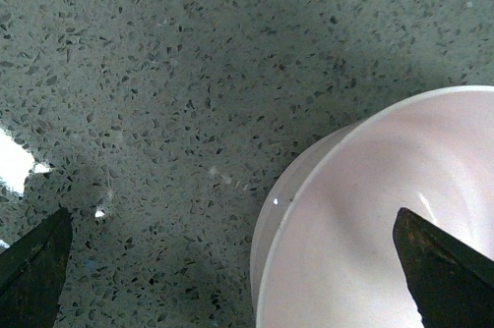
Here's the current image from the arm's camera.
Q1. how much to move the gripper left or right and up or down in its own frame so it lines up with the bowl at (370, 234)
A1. 5.7 cm to the right and 3.6 cm down

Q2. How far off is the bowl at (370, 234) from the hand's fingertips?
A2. 7.4 cm

